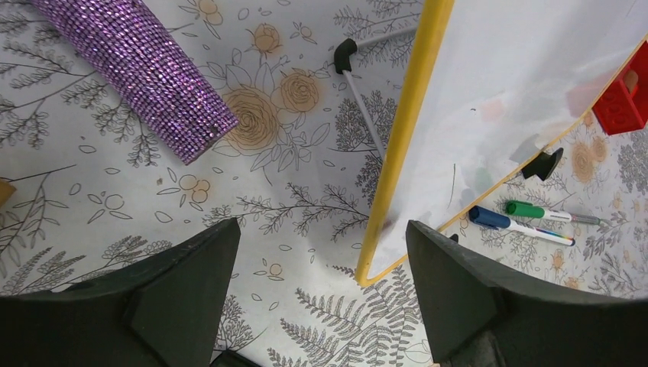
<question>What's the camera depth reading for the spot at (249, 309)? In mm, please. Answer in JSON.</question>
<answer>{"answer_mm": 190}</answer>
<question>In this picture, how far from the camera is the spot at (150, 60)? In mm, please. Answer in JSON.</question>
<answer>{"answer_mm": 147}</answer>
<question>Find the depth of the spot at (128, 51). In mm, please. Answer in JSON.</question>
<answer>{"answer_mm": 144}</answer>
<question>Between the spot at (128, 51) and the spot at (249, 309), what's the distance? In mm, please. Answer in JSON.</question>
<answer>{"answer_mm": 145}</answer>
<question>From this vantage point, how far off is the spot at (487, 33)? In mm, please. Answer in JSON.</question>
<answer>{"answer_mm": 98}</answer>
